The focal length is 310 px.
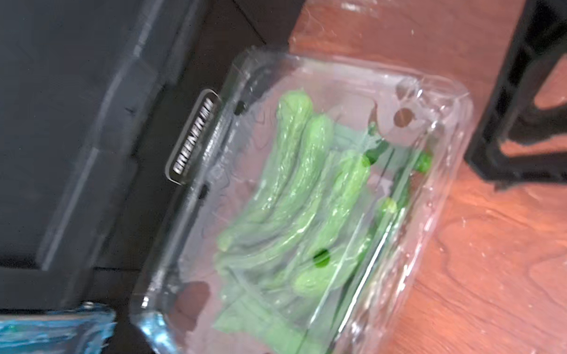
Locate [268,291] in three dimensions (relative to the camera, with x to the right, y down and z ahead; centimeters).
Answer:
(-1.1, 7.5, 21.3)

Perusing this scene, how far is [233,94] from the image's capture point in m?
0.215

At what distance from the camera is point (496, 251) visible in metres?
0.158

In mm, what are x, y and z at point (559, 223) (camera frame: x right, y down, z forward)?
(138, 22, 149)

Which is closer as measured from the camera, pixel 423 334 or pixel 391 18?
pixel 423 334

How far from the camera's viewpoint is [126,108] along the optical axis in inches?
6.24

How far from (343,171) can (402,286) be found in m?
0.076

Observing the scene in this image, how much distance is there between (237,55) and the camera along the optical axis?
20.8 centimetres

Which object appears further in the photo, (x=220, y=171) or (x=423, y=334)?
(x=220, y=171)

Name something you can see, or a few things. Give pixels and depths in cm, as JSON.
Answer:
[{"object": "toolbox", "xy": [0, 95], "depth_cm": 12.9}]

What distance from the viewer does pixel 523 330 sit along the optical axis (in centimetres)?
14.4

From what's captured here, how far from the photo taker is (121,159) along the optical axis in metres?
0.160

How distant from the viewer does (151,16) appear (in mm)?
159

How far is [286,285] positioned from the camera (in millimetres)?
209

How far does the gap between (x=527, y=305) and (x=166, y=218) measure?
0.679 feet

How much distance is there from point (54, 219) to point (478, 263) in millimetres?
214

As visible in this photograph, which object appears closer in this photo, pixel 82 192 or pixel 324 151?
pixel 82 192
